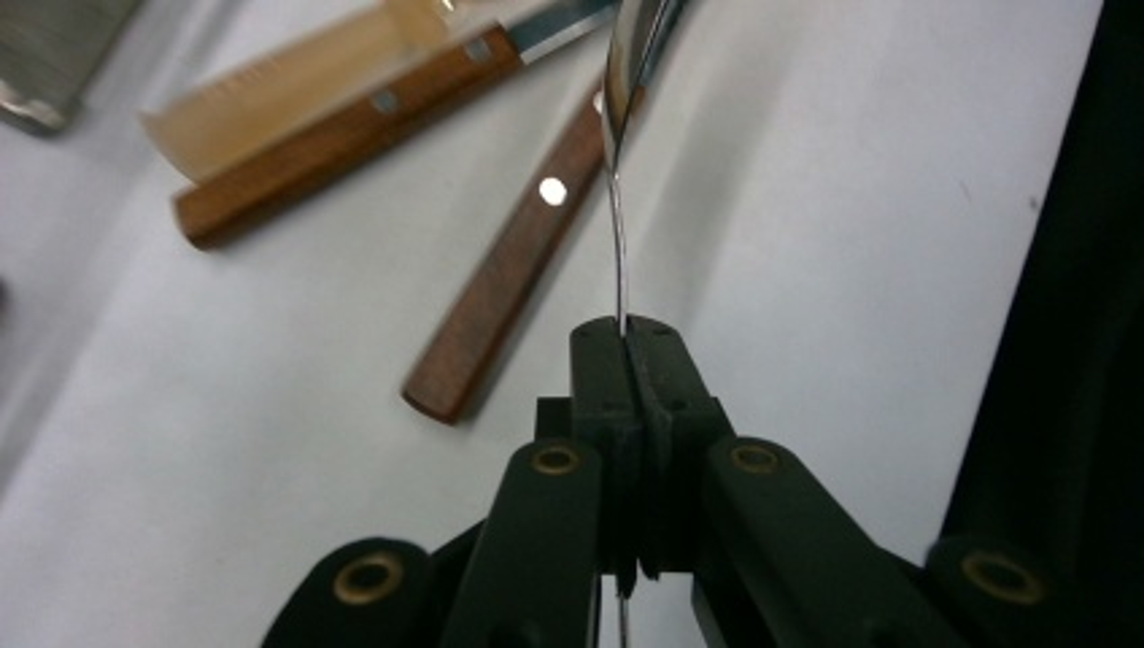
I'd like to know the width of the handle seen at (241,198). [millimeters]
14 mm

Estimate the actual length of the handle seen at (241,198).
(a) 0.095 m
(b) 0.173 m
(a)

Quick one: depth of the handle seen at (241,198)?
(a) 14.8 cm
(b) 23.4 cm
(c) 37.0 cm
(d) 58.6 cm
(a)

